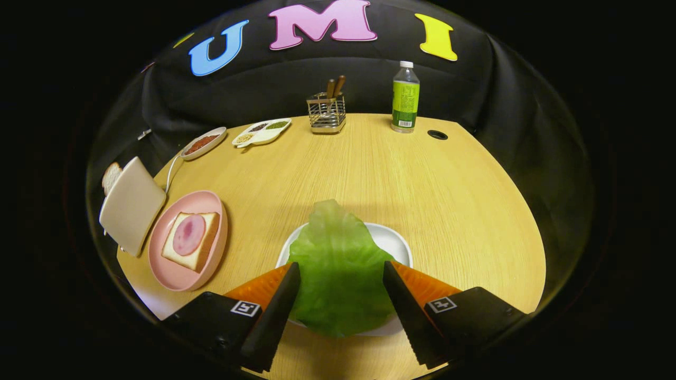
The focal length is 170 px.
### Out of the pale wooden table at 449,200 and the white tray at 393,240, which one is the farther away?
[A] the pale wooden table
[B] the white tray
[A]

